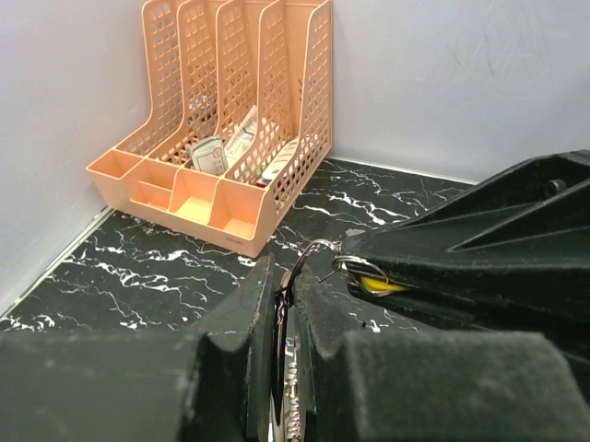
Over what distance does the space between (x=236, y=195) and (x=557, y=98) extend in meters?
0.499

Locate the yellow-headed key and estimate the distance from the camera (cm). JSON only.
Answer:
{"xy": [380, 286], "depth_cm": 12.0}

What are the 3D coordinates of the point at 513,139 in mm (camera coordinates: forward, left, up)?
(588, -371, 138)

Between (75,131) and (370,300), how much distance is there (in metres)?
0.639

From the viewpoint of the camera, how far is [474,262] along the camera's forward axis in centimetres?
9.8

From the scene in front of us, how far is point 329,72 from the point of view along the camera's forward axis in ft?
2.055

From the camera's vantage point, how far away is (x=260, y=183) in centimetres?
63.8

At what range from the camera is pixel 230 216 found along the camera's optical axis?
1.985 ft

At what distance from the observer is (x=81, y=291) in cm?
54.0

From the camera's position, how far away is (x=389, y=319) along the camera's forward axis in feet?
1.520

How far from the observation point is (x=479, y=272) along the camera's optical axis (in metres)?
0.095

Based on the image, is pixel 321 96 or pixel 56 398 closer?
pixel 56 398

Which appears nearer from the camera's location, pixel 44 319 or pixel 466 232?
pixel 466 232

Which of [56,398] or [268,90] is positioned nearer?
[56,398]

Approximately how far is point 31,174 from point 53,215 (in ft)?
0.245

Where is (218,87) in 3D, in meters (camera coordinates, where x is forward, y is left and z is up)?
(0.618, 0.119, 0.234)

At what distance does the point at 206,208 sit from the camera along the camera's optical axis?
604 millimetres

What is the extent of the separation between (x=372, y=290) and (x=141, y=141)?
0.673 meters
